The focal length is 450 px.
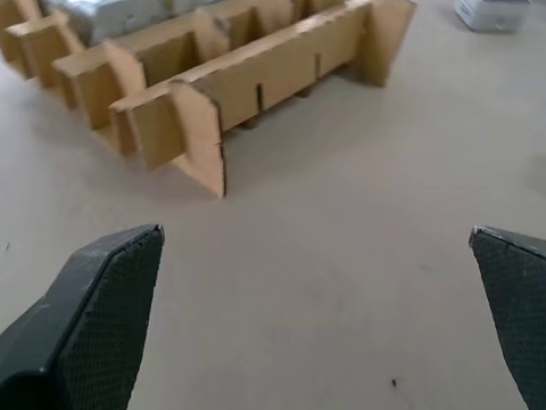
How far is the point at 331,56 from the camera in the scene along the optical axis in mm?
248

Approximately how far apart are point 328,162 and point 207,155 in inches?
2.38

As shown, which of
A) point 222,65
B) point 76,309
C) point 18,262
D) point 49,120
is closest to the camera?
point 76,309

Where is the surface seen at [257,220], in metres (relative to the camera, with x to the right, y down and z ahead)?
(-0.006, 0.006, 0.185)

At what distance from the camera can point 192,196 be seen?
19.4cm

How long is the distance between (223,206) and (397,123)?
0.359ft

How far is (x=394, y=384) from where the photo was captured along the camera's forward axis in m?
0.135

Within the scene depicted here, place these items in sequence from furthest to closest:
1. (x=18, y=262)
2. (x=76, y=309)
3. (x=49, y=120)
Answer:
(x=49, y=120), (x=18, y=262), (x=76, y=309)

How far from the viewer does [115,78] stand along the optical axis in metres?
0.202

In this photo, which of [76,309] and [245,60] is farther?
[245,60]

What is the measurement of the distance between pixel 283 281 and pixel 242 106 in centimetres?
9.1

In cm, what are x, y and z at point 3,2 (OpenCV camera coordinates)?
(-14.1, -10.7, 23.3)

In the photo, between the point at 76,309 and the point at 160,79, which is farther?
the point at 160,79

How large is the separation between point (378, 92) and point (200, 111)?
0.424 ft

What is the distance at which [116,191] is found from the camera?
193 millimetres

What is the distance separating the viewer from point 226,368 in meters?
0.135

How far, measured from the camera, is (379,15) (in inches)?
9.73

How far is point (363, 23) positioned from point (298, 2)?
0.143 ft

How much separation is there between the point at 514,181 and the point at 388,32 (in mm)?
106

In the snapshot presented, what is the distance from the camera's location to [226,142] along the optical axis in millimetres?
220

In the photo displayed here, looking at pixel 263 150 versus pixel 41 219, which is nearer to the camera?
pixel 41 219

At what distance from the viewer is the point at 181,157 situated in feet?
0.655

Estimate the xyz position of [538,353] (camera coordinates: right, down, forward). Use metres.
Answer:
(0.046, 0.026, 0.077)
